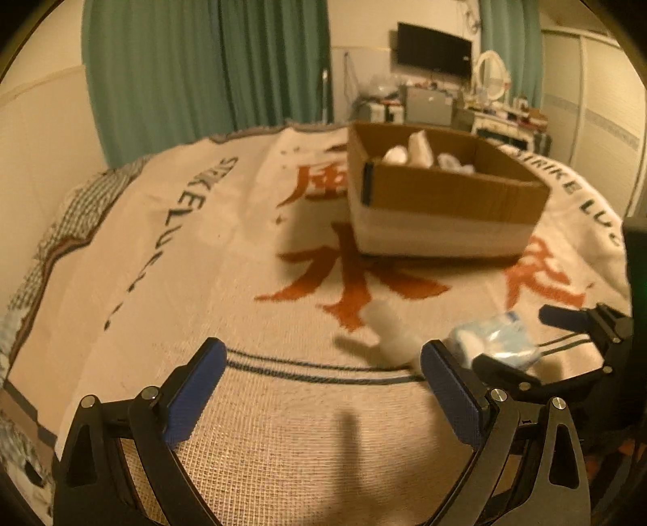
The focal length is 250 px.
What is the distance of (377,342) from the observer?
185mm

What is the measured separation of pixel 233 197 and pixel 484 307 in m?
0.360

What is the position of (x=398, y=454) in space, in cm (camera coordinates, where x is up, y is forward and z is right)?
(-11.0, 11.6, 4.7)

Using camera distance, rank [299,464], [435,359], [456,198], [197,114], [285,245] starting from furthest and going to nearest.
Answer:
1. [197,114]
2. [285,245]
3. [456,198]
4. [299,464]
5. [435,359]

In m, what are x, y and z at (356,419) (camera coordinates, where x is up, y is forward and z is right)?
(-0.093, 0.137, 0.022)

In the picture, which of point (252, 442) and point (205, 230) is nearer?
point (252, 442)

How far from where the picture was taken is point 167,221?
28.6 centimetres

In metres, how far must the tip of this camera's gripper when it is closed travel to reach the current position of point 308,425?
0.060

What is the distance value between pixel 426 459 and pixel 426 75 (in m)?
2.418

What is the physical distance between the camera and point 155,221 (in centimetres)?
28.5

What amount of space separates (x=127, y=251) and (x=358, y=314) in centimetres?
28.9

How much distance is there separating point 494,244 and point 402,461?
215mm

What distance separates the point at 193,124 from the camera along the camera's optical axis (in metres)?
1.221

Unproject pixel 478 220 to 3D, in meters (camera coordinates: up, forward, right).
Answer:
(0.046, 0.190, 0.142)

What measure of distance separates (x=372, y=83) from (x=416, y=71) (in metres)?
0.441

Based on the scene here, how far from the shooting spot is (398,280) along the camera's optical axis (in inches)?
9.06

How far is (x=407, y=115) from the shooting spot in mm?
1491

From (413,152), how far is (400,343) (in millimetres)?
204

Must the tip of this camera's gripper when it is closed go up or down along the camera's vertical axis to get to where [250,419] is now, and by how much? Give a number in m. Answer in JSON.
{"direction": "down", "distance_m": 0.056}

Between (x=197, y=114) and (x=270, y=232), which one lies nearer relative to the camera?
(x=270, y=232)

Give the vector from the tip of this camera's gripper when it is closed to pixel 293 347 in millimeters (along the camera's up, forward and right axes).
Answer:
(-21, 46, -20)

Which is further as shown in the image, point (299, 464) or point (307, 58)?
point (307, 58)

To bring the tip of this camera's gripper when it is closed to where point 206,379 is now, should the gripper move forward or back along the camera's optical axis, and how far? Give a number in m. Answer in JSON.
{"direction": "back", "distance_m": 0.044}

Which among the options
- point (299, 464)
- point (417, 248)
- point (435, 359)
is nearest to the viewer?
point (435, 359)

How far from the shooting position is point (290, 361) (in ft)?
0.546

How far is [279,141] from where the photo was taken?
51.0 centimetres

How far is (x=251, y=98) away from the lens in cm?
172.6
